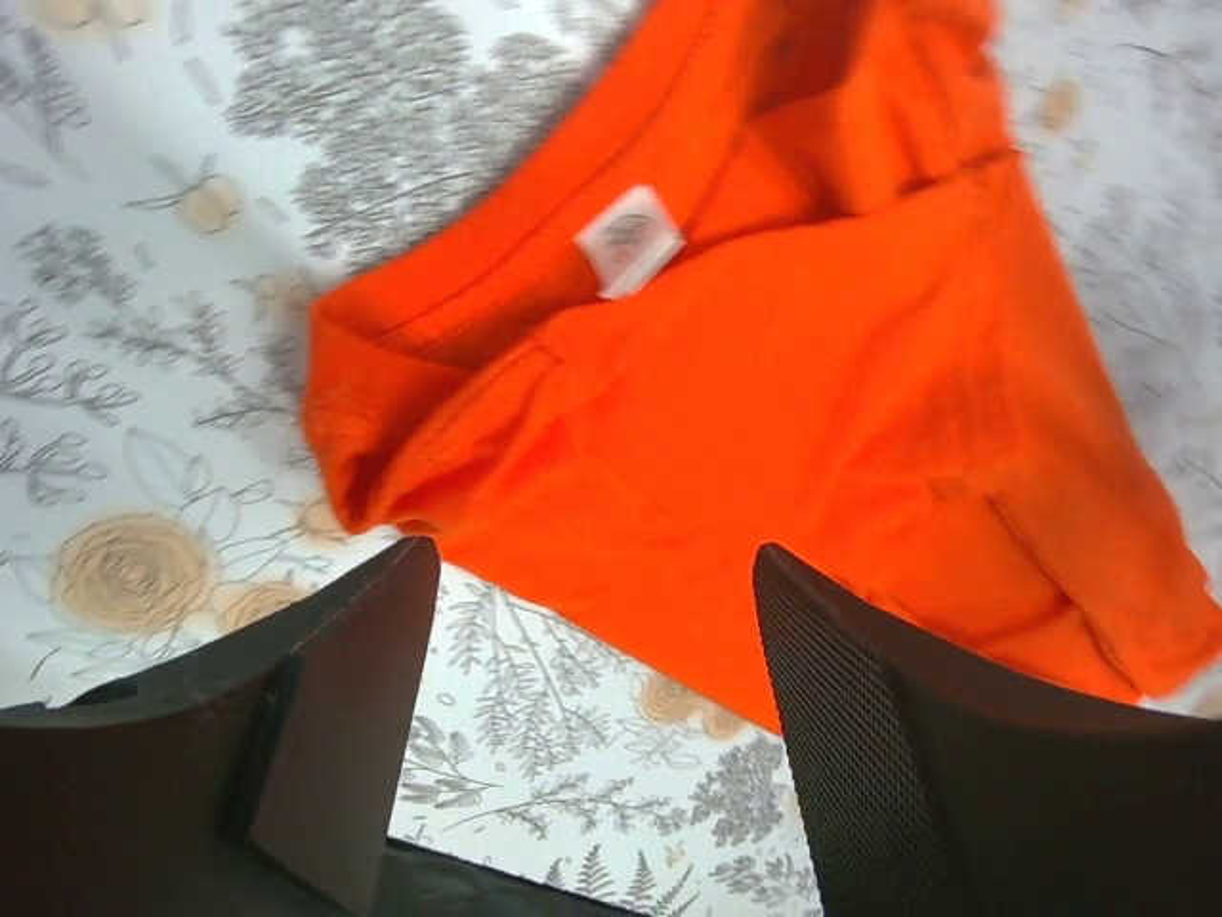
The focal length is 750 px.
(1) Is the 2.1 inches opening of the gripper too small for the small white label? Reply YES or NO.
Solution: NO
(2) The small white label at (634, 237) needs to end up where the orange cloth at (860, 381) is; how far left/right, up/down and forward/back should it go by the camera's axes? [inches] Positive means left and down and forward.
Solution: (-3.5, 1.4, 2.5)
